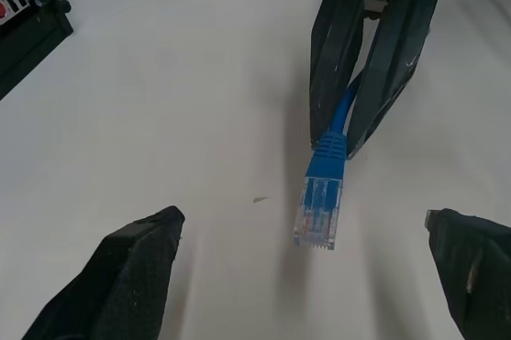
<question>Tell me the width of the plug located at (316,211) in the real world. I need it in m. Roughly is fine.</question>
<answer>Close to 0.01 metres.</answer>
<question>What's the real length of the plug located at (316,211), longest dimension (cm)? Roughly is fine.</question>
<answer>Roughly 4 centimetres.</answer>
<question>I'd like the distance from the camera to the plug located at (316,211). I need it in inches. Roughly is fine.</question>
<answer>Close to 4 inches.</answer>
